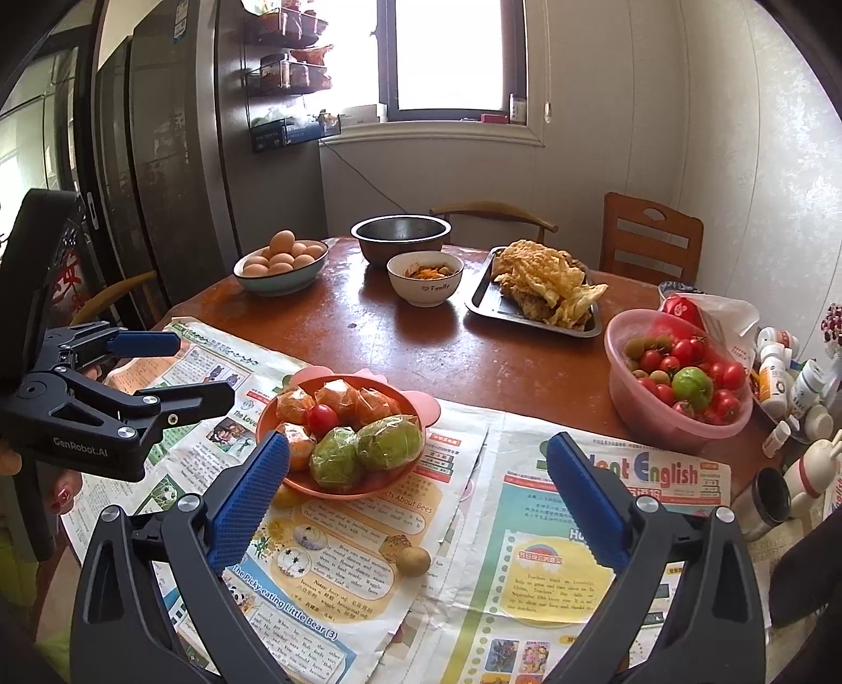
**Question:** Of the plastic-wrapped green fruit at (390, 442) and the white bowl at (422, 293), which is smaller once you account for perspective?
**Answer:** plastic-wrapped green fruit

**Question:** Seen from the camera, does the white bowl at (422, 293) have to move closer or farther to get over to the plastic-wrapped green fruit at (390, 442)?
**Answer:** closer

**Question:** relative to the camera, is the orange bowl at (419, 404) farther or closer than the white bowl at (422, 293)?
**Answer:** closer

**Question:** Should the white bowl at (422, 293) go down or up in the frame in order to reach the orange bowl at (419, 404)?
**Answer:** down

